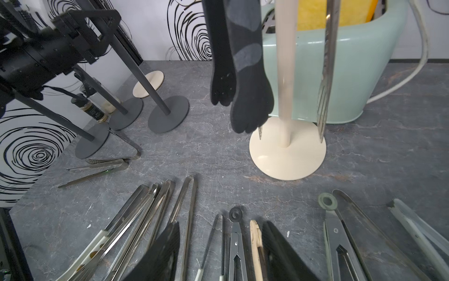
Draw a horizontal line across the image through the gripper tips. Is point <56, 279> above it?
No.

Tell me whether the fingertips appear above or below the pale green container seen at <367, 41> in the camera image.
The fingertips appear below the pale green container seen at <367, 41> in the camera image.

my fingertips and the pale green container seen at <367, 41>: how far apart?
Distance from the claw tips to the pale green container seen at <367, 41> is estimated at 25 cm.

